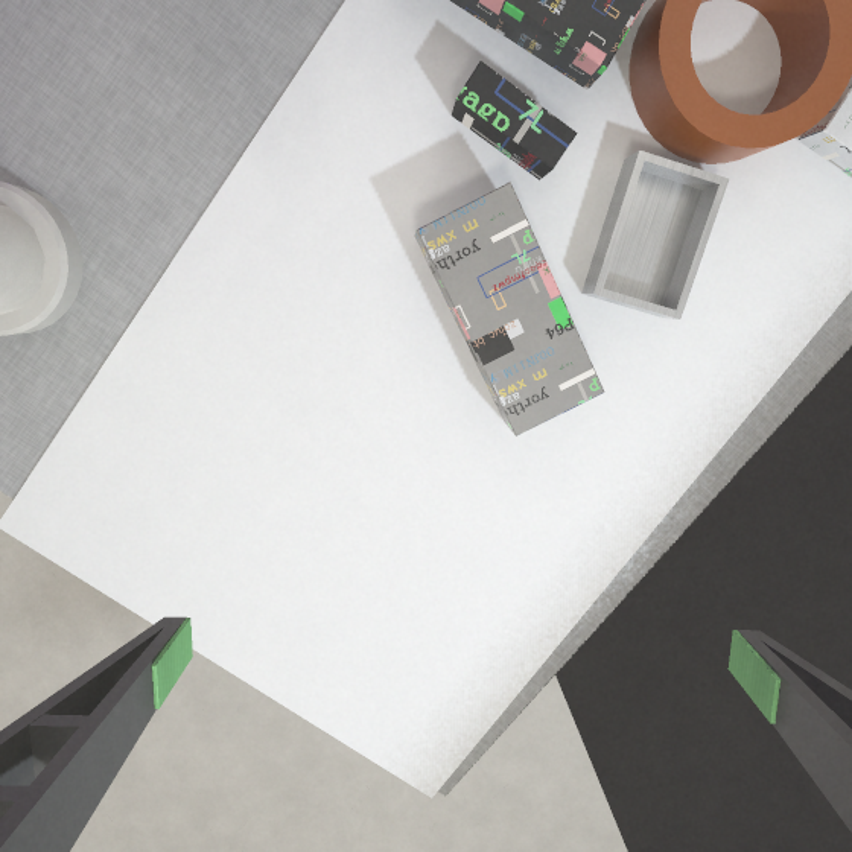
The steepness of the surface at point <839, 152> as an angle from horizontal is 89 degrees.
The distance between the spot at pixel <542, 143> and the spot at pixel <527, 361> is 12.1 cm.
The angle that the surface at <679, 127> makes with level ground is 90 degrees.
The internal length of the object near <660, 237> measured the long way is 7.5 cm.
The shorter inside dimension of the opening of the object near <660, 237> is 4.7 cm.
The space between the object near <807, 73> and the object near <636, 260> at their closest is 1.1 cm.
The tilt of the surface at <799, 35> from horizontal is 90 degrees.
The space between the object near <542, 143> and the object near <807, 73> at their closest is 5.0 cm.
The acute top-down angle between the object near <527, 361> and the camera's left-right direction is 64 degrees.
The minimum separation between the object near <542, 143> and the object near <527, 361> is 2.0 cm.
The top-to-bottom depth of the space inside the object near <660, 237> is 2.3 cm.
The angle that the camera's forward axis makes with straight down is 11 degrees.
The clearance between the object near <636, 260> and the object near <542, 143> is 4.0 cm.
